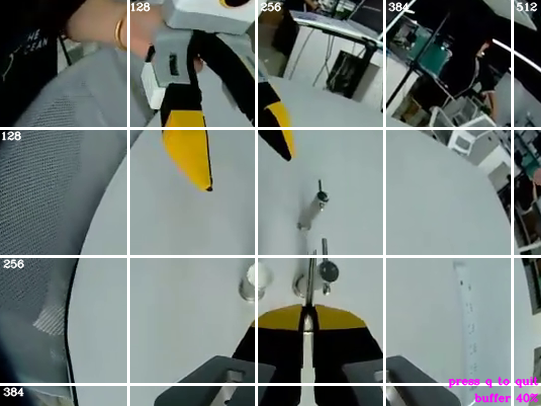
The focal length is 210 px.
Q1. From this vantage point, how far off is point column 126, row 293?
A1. 172mm

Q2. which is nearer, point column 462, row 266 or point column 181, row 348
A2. point column 181, row 348

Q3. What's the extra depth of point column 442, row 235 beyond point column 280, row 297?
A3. 95mm

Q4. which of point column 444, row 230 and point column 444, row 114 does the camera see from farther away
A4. point column 444, row 114

